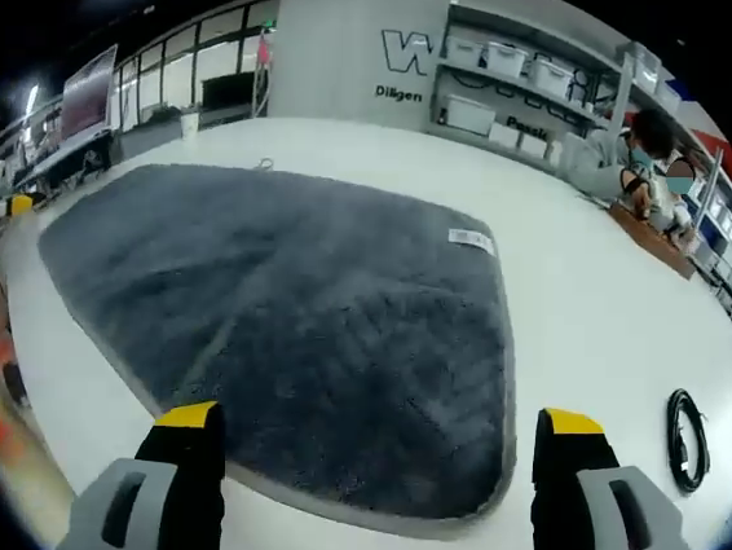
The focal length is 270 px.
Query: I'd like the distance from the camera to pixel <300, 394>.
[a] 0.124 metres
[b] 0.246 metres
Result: a
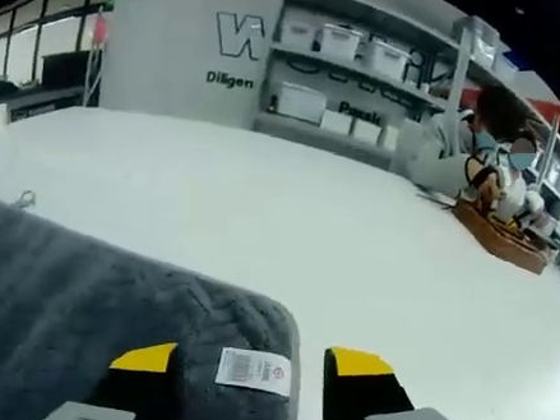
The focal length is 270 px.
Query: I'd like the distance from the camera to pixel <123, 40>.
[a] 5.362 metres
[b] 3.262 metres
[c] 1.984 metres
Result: c
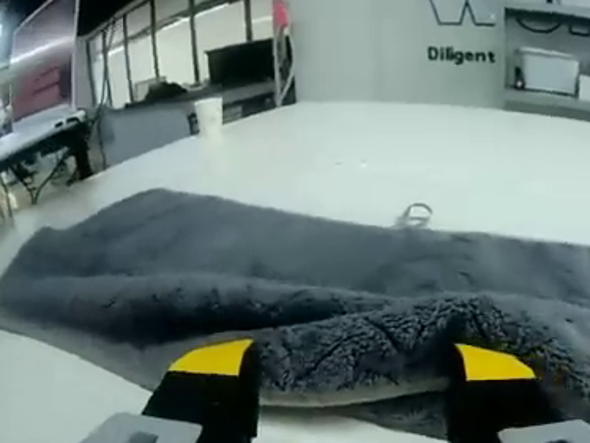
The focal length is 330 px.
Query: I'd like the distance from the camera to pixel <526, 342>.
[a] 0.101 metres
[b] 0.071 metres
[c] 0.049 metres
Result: a
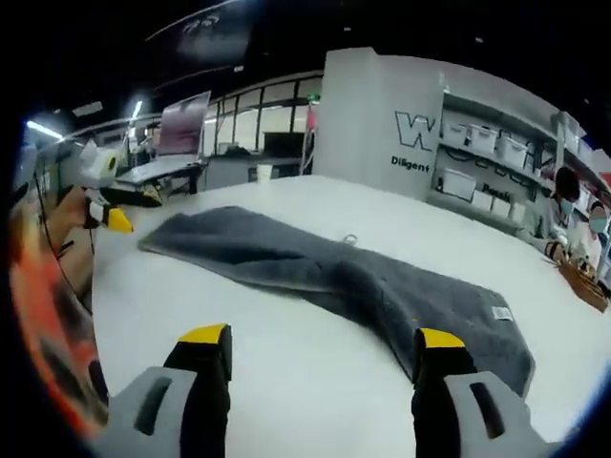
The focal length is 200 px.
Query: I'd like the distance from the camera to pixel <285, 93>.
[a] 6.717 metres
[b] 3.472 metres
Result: b
